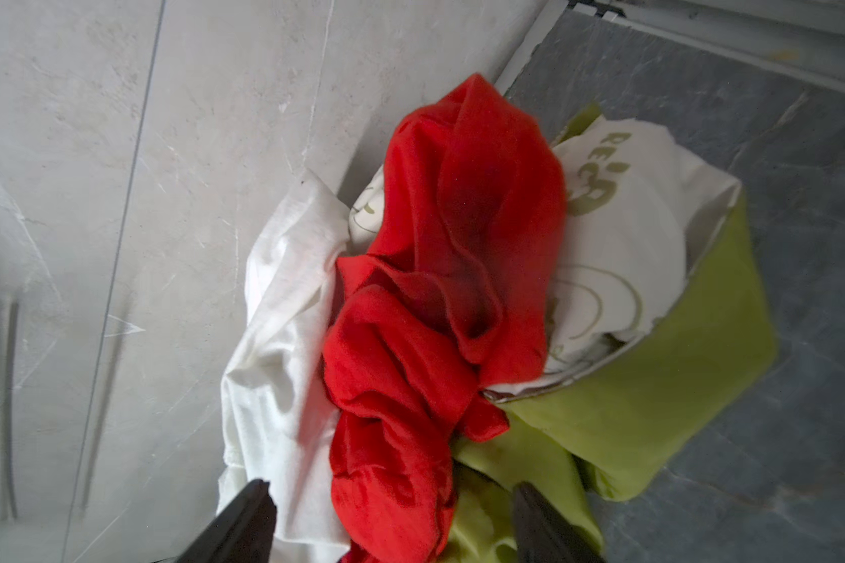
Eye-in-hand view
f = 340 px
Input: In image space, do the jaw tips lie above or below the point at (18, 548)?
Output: The jaw tips appear above the point at (18, 548) in the image.
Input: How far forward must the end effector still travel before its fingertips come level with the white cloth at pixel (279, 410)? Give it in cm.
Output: 6.1 cm forward.
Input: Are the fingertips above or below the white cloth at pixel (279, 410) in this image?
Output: The fingertips appear below the white cloth at pixel (279, 410) in the image.
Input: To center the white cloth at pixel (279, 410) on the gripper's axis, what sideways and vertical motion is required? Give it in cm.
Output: Go 5.2 cm to the left and 2.7 cm down.
